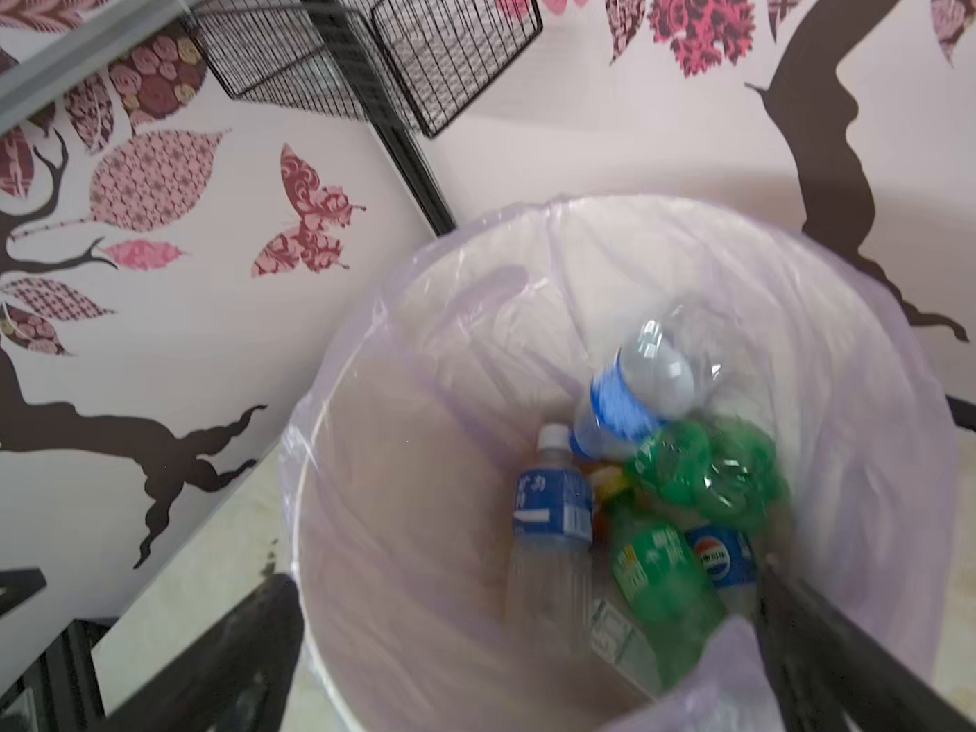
**With image rows numbered from the top starting at zero, is the row number of the blue-labelled bottle at <636, 392> larger than that of the Pepsi logo at <714, 560>?**
no

**Sweeping your eyes across from the left edge, would the Pepsi logo at <714, 560> be seen before or after the midpoint?**
after

**Suppose a haze effect is added that grows stronger toward the bottom of the picture; which of the Pepsi logo at <714, 560> or the blue-labelled bottle at <636, 392> looks hazier?**
the Pepsi logo

**From the camera's view, which way would the blue-labelled bottle at <636, 392> have to be slid to move it away from the gripper, right or left?**
right

